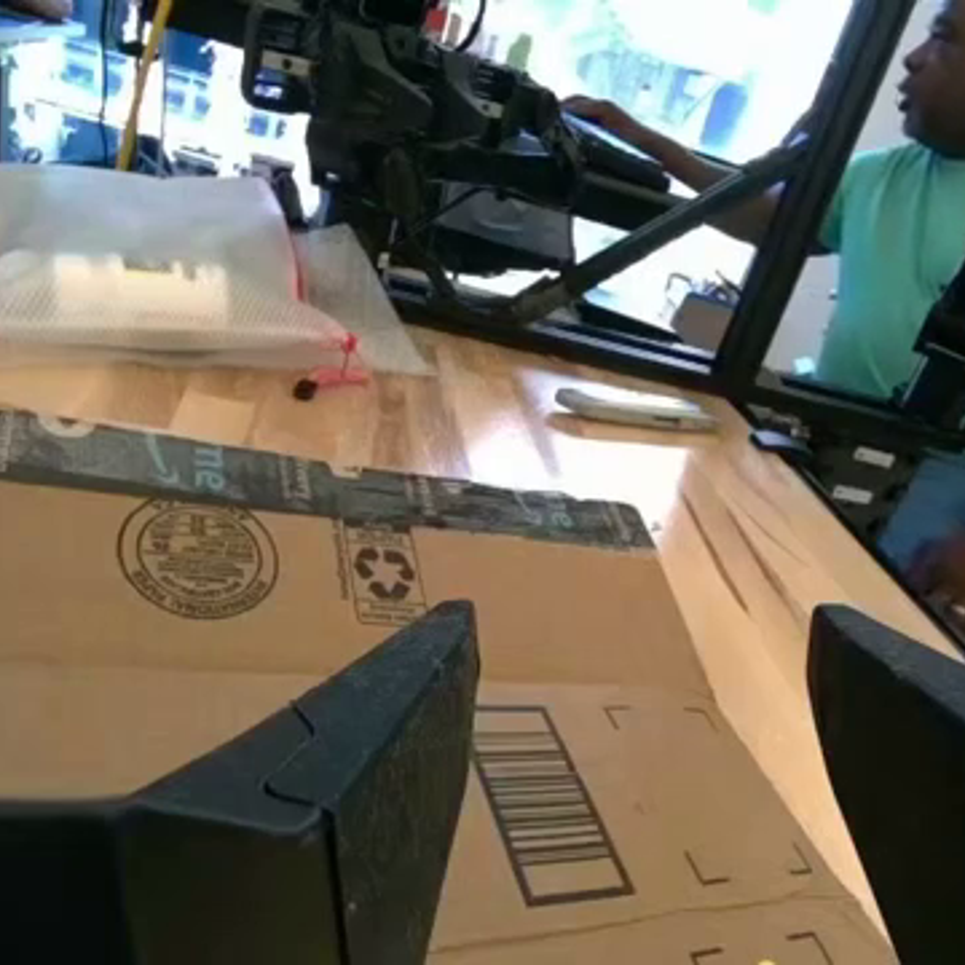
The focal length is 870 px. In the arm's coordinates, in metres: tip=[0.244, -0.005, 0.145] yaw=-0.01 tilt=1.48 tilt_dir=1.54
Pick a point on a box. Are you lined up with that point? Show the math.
Box: at (636, 861)
Going straight down, the gripper lands: below the picture
Error right in the picture ≈ 0.059 m
Error up in the picture ≈ 0.100 m
Picture right, in the arm's axes = (cos(yaw), sin(yaw)) = (cos(-0.01), sin(-0.01)) = (1.000, -0.010)
Picture up, in the arm's axes = (-sin(yaw), cos(yaw)) = (0.010, 1.000)
Move = error right × picture right + error up × picture up = 0.059 × (1.000, -0.010) + 0.100 × (0.010, 1.000) = (0.060, 0.099) m
Goal = tip + move = (0.244, -0.005) + (0.060, 0.099) = (0.304, 0.094) m
Length of the move = √(0.060² + 0.099²) = 0.116 m
Lined up (within 0.02 m)? 0.116 ≥ 0.02, so no
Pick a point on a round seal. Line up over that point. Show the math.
Round seal: at (197, 553)
Going straight down, the gripper lands: below the picture
Error right in the picture ≈ -0.101 m
Error up in the picture ≈ 0.165 m
Picture right, in the arm's axes = (cos(yaw), sin(yaw)) = (cos(-0.01), sin(-0.01)) = (1.000, -0.010)
Picture up, in the arm's axes = (-sin(yaw), cos(yaw)) = (0.010, 1.000)
Move = error right × picture right + error up × picture up = -0.101 × (1.000, -0.010) + 0.165 × (0.010, 1.000) = (-0.099, 0.166) m
Goal = tip + move = (0.244, -0.005) + (-0.099, 0.166) = (0.145, 0.161) m
Length of the move = √((-0.099)² + 0.166²) = 0.193 m
Lined up before the move (within 0.02 m)? 0.193 ≥ 0.02, so no
